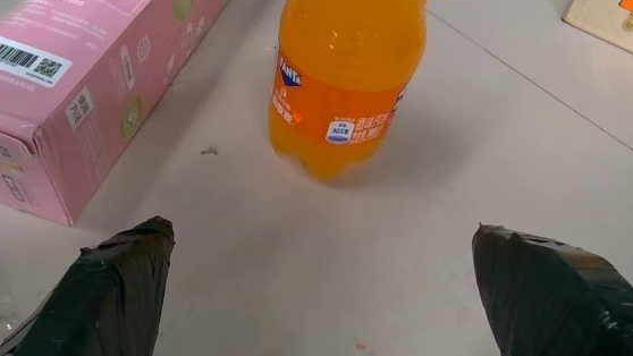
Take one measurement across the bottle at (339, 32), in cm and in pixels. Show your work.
Real span ≈ 5.5 cm
Edges: (283, 9), (419, 64)
Span in pixels = √((419 - 283)² + (64 - 9)²) = 147 px
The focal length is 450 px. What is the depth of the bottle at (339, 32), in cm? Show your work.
Distance from the camera = focal length × real span / span in pixels = 450 × 5.5 / 147 = 16.8 cm
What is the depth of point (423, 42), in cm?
16.6
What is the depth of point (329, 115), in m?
0.175
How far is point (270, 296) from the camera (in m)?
0.172
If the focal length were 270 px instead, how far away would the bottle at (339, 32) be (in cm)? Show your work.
Distance from the camera = focal length × real span / span in pixels = 270 × 5.5 / 147 = 10.1 cm
